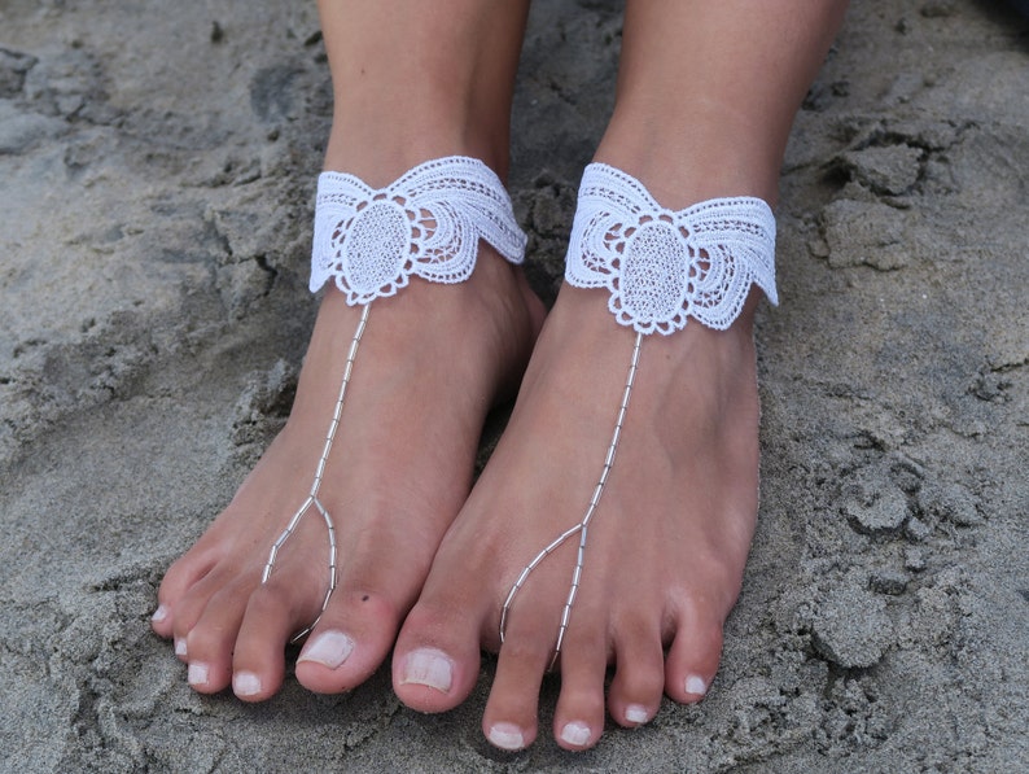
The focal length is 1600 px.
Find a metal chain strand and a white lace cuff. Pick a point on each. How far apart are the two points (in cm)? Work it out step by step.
Metal chain strand: pixel (318, 482), depth ≈ 51.5 cm
White lace cuff: pixel (411, 228), depth ≈ 53.7 cm
Difference across the image ≈ 8.9 cm
Depth difference = 53.7 − 51.5 = 2.2 cm
Total distance = √(difference across the image² + depth difference²) = √(8.9² + 2.2²) = 9.2 cm
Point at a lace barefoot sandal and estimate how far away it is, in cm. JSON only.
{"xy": [656, 292], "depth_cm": 51.6}
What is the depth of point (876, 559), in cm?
49.7
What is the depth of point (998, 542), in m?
0.494
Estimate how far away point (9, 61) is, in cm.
73.3
